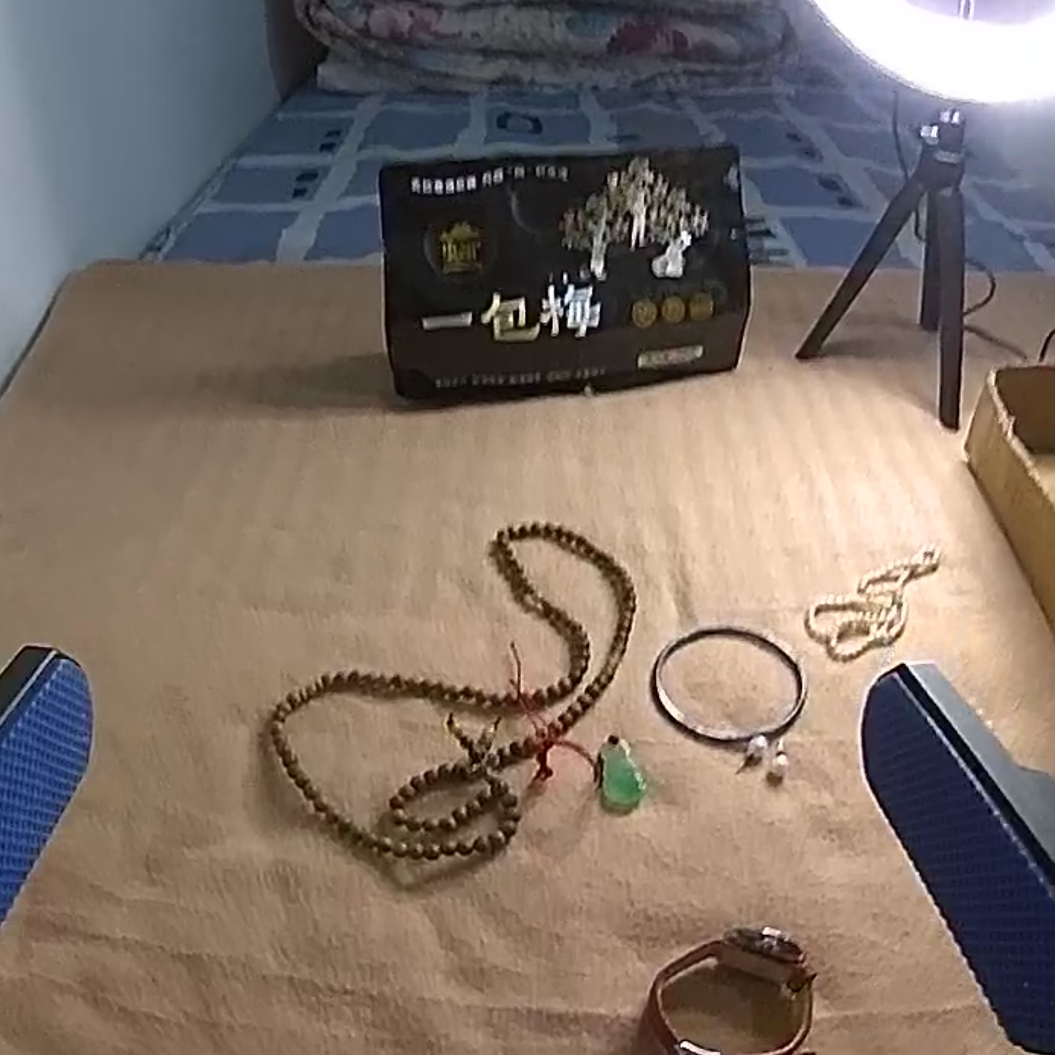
After a 180-degree roll of the camera about its lens axis, is the brown leather watch pictured to the left or right of the black packet near (596, 270)?
left
Seen from the camera, is the motion right or left when the hand shifts sideways from where the black packet near (596, 270) is to where the brown leather watch is?
right
After exchanging the positions of the black packet near (596, 270) and the brown leather watch, would the camera see the brown leather watch as the more distant of the two?
yes
Compared with the black packet near (596, 270), does the green pendant need the focus ring turned more toward minimum focus?
yes
